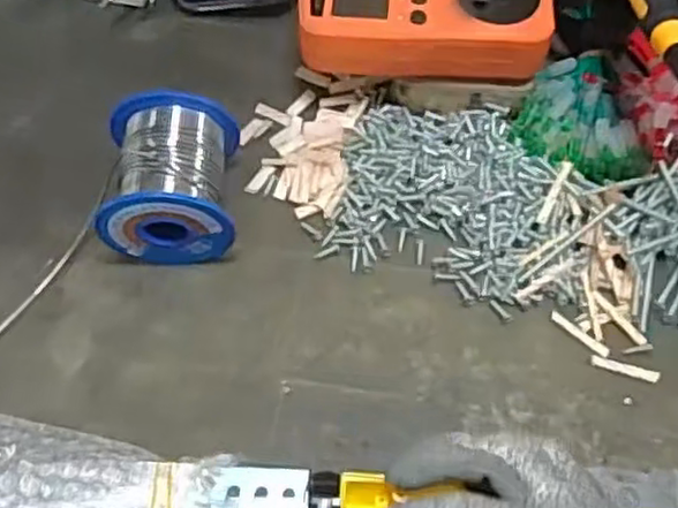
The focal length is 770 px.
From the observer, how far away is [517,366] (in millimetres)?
369

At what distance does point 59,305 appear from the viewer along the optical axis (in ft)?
1.241

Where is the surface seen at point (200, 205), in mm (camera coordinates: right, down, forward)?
(-63, -22, 354)

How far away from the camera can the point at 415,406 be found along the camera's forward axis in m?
0.362

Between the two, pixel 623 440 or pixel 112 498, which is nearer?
pixel 112 498

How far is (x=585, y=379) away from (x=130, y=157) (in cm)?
23.9

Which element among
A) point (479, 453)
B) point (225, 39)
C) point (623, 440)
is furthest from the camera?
point (225, 39)

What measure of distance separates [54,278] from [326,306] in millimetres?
136

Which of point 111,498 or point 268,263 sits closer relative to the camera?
point 111,498

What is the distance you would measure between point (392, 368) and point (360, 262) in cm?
5.6

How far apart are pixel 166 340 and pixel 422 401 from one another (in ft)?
0.414

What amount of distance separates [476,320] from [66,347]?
0.645 ft

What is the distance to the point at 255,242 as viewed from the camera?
0.399 meters

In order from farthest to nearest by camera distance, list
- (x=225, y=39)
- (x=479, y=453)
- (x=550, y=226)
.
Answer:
(x=225, y=39)
(x=550, y=226)
(x=479, y=453)

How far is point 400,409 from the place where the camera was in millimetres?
361

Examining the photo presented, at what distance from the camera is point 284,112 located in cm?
43.0

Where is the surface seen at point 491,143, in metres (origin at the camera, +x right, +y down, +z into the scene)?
(0.082, -0.060, 0.413)

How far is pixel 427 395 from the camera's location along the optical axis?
364 millimetres

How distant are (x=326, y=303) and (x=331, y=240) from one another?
0.110 feet

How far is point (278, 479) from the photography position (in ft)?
1.031

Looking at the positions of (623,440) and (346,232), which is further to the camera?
(346,232)

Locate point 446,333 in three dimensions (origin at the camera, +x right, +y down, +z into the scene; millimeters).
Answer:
(52, 38, 375)

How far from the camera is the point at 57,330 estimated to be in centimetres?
37.2
